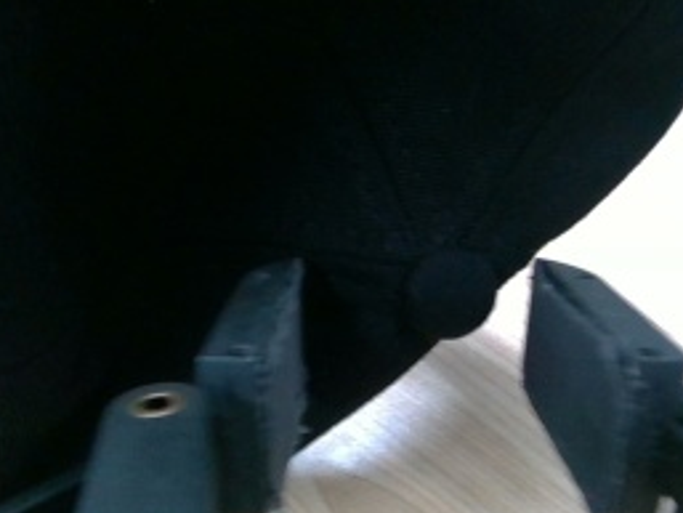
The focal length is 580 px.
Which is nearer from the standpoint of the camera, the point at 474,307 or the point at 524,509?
the point at 474,307

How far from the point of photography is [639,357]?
68 millimetres

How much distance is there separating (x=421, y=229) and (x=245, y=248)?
3.0cm

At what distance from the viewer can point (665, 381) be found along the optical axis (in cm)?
6.8

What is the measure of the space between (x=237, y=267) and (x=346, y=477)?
110 millimetres

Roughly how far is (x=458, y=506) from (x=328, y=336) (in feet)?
0.314

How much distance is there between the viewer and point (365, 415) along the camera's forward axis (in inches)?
7.88

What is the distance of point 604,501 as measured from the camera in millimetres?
74

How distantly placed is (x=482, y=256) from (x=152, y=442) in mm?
58

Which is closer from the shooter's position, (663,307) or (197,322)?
(197,322)

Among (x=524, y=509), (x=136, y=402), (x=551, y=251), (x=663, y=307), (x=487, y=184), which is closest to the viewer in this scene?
(x=136, y=402)

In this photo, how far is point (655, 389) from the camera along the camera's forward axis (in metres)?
0.068

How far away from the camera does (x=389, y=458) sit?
7.32 inches

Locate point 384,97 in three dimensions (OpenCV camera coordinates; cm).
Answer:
(0.7, -2.4, 8.7)

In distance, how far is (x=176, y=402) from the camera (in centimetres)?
6.9

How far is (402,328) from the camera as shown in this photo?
0.104 meters

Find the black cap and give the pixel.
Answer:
[203, 120]

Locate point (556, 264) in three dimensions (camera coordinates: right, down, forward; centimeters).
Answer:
(3.6, 0.1, 9.6)
